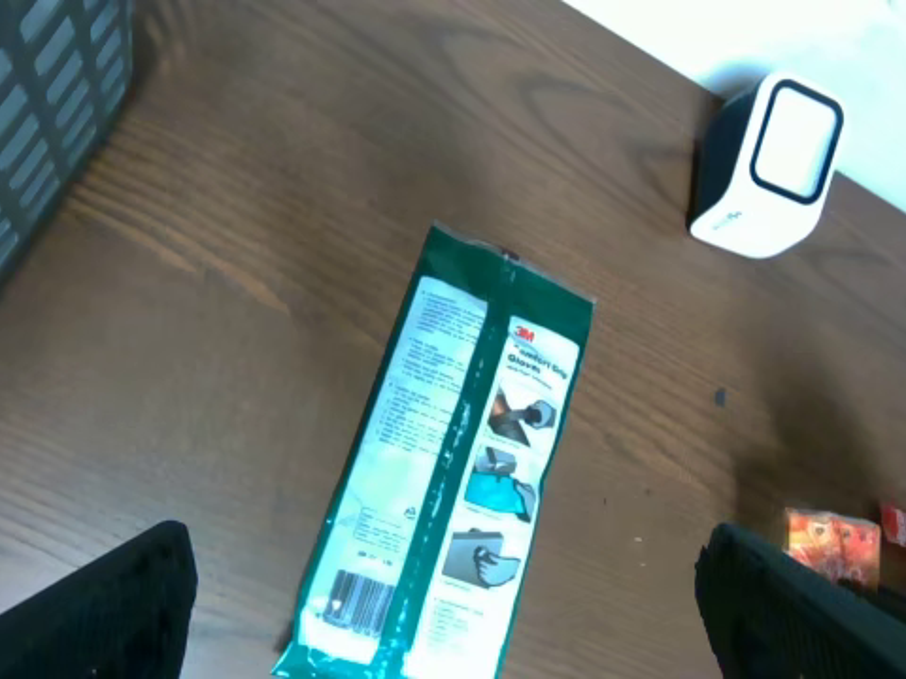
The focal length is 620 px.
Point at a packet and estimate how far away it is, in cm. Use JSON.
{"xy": [410, 591], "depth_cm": 37.1}
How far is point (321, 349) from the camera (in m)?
0.398
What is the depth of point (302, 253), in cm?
40.7
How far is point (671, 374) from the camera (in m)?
0.483
